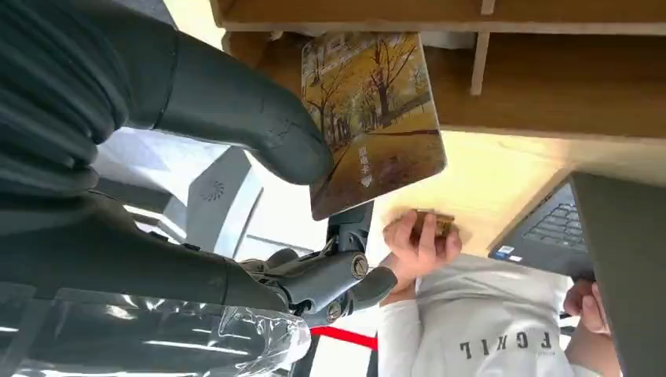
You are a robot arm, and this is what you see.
camera distance point column 483, row 163 minus point column 634, row 278 (cm):
11.3
distance camera to point column 465, row 208 (cm):
45.7
point column 465, row 208 to point column 634, row 278 straight line (cm):
21.7
point column 322, row 356 depth from viewpoint (cm):
338.1
